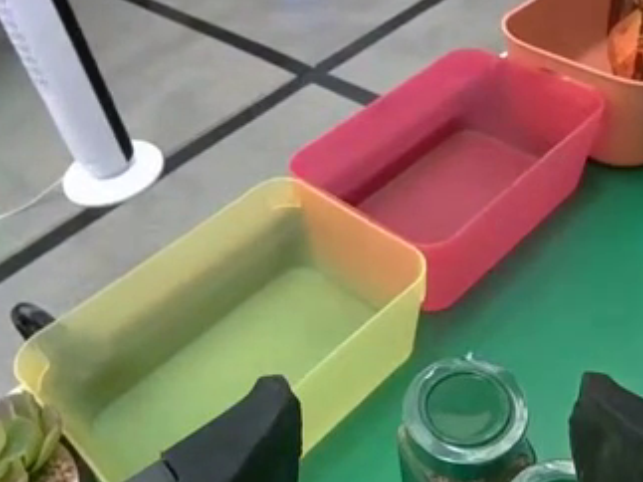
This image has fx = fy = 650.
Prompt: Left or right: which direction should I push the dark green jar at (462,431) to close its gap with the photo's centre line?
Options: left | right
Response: left

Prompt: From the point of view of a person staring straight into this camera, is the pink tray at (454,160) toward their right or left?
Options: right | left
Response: left

